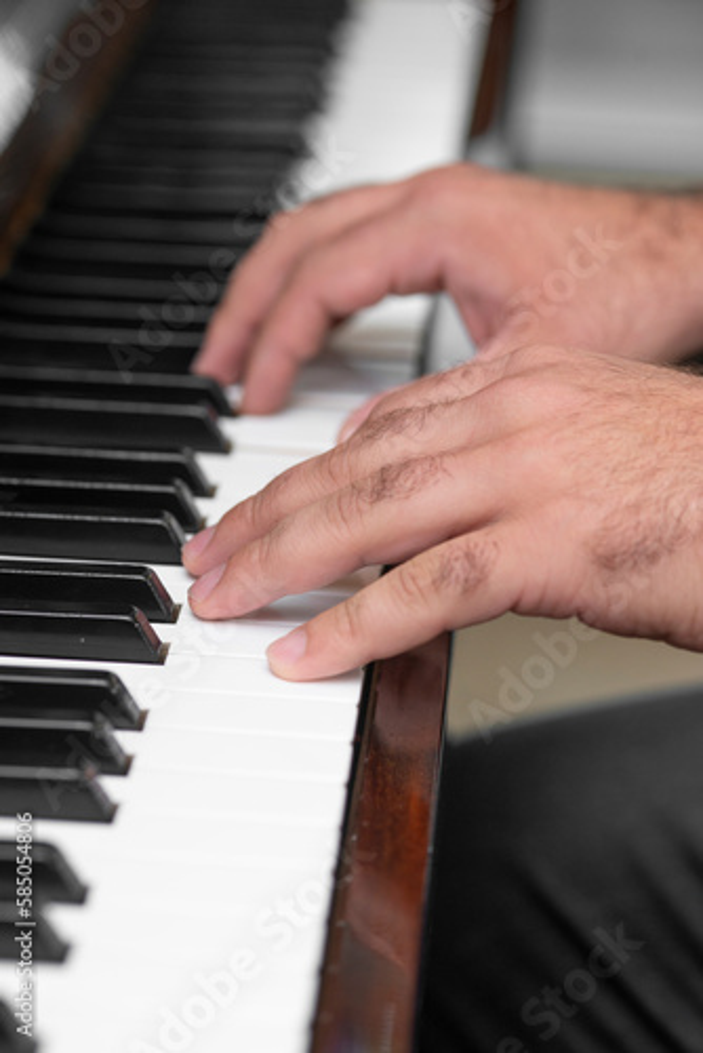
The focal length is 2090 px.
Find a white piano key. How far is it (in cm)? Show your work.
Pixel: (238, 752)
Edges: (123, 744), (350, 759)
Size in the image = √((350 − 123)² + (759 − 744)²) = 227 px
Actual size ≈ 5.1 cm
Distance = focal length × actual size / size in the image = 2090 × 5.1 / 227 = 47.0 cm
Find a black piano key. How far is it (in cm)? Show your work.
Pixel: (156, 232)
Edges: (43, 220), (251, 243)
Size in the image = √((251 − 43)² + (243 − 220)²) = 209 px
Actual size ≈ 7.0 cm
Distance = focal length × actual size / size in the image = 2090 × 7.0 / 209 = 70.0 cm
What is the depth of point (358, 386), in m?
0.646
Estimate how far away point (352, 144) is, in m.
0.781
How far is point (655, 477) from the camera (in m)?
0.509
